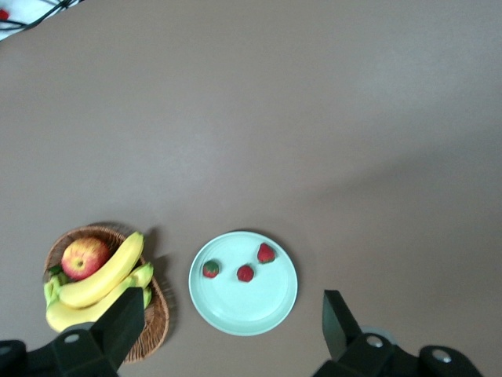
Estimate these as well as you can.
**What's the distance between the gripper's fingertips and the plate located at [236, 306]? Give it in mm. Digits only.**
446

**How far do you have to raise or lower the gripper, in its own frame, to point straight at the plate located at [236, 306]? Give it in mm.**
down 193

